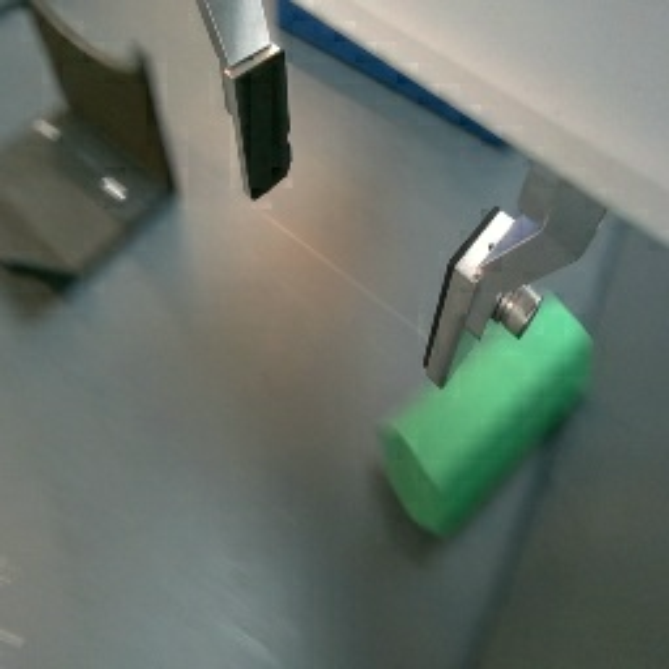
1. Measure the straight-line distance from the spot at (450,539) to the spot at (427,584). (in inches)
0.7 in
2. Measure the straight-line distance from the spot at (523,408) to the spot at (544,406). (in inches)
0.6 in
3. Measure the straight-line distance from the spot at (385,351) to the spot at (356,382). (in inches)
0.9 in
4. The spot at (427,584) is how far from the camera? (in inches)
6.8 in
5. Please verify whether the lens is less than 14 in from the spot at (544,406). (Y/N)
Y
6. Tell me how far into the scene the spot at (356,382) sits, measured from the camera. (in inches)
8.5 in
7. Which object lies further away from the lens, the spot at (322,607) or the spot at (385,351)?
The spot at (385,351)
